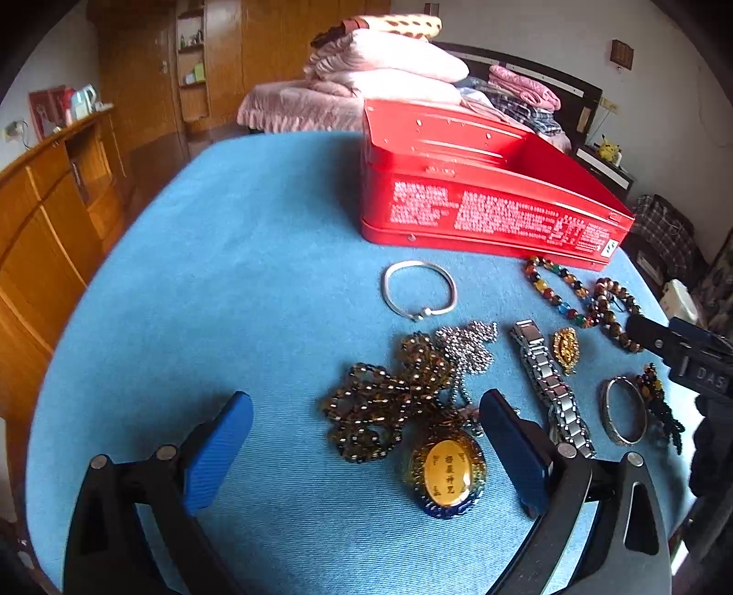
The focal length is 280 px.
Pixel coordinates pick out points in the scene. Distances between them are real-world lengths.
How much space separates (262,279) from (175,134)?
3727 mm

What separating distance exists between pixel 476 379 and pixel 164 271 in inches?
8.20

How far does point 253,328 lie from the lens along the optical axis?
0.137 metres

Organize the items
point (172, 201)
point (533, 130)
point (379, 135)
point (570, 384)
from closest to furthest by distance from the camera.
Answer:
point (570, 384) < point (172, 201) < point (379, 135) < point (533, 130)

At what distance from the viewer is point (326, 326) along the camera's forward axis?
0.142 m

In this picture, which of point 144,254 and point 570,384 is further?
point 144,254

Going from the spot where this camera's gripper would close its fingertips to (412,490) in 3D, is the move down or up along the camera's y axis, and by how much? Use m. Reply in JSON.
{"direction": "down", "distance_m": 0.036}

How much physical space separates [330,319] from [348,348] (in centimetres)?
2.0

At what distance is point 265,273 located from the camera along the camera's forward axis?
6.43 inches

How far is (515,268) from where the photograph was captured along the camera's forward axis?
7.30 inches

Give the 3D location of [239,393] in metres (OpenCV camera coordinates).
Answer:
(-0.050, 0.033, 0.100)

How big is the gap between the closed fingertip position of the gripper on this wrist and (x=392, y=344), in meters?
0.024

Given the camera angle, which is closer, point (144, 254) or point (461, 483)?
point (461, 483)

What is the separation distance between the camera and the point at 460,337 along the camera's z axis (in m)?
0.139

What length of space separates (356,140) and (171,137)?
3.467 m

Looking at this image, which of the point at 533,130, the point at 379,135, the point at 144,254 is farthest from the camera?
the point at 533,130

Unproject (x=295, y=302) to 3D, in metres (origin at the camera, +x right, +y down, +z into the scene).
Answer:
(-0.039, -0.005, 0.150)

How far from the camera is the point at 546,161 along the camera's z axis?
272 millimetres

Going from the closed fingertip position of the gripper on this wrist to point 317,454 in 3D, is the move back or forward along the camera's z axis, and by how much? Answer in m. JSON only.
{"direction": "back", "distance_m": 0.029}

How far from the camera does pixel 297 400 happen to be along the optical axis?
0.381 ft

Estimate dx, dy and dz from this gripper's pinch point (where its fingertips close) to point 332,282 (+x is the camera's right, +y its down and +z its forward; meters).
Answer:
(-0.020, -0.052, 0.031)

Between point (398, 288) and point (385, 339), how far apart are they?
1.45 inches

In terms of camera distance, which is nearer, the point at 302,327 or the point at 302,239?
the point at 302,327

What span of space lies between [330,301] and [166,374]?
0.321 ft

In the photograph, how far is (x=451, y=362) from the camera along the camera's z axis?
0.430ft

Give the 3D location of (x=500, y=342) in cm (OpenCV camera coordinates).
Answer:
(7.4, 1.7, 14.3)

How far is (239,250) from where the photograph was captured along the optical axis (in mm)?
175
